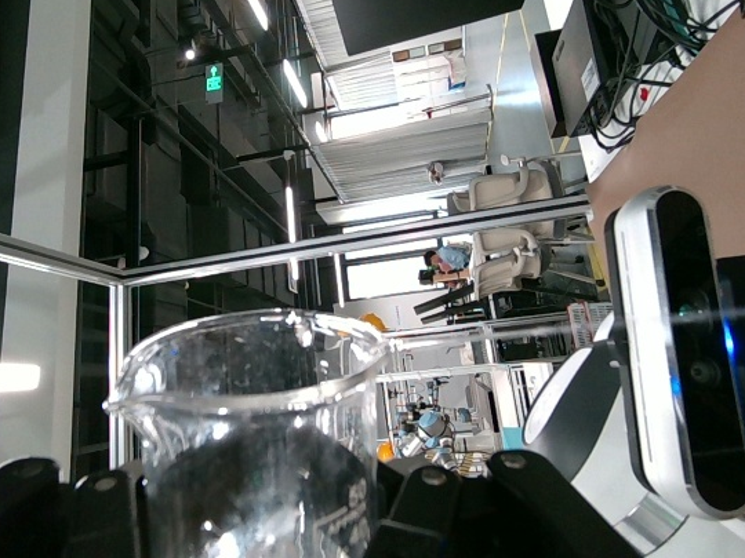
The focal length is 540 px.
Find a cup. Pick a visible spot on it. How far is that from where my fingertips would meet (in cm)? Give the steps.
Where the fingertips would meet: pixel (284, 423), depth ≈ 16.4 cm
Cup: pixel (250, 407), depth ≈ 9.3 cm
Forward = object depth − fingertip depth = 9.3 − 16.4 = -7.1 cm
Right of the fingertips ≈ -0.1 cm
Down from the fingertips ≈ -2.9 cm
Distance = √(forward² + right² + down²) = √((-7.1)² + (-0.1)² + (-2.9)²) = 7.7 cm
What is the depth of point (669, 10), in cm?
67.5
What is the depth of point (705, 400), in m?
0.189
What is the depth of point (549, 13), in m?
1.257
